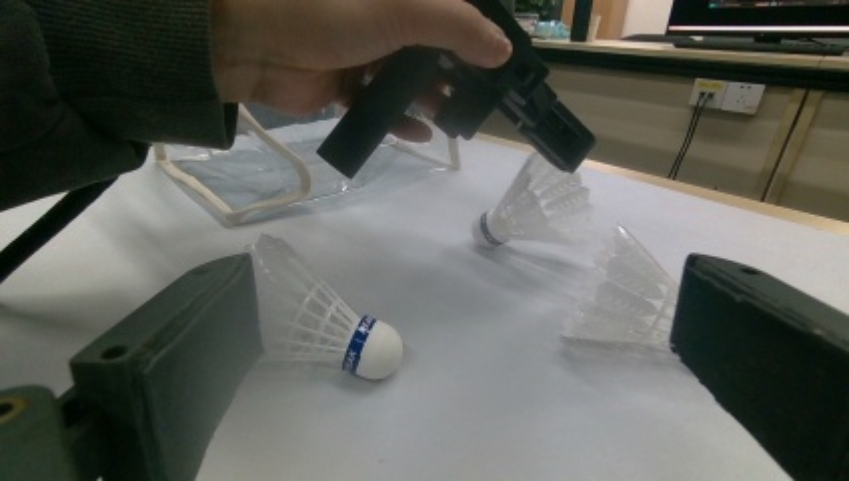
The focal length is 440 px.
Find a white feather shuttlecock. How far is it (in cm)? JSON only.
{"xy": [625, 315], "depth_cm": 20.2}
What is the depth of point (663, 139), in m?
1.343
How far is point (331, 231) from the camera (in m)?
0.334
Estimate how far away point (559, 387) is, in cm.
19.7
